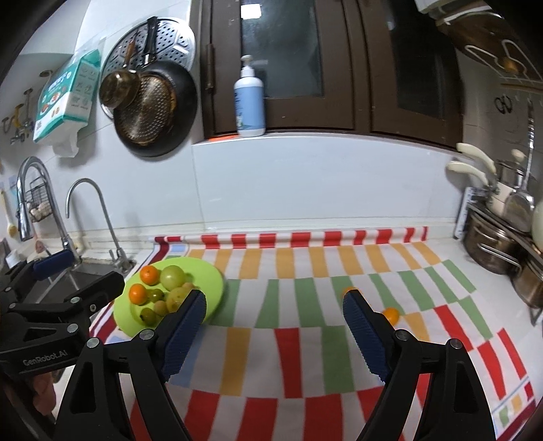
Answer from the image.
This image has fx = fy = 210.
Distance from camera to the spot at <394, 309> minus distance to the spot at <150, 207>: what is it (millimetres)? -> -206 mm.
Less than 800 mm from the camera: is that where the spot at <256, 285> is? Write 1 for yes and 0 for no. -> 1
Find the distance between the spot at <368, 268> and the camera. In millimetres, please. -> 396 mm.
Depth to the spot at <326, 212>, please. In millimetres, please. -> 468 mm.
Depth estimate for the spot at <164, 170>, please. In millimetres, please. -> 423 mm.
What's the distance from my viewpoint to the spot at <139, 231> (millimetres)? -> 495 mm.
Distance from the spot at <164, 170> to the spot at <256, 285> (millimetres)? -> 333 mm.
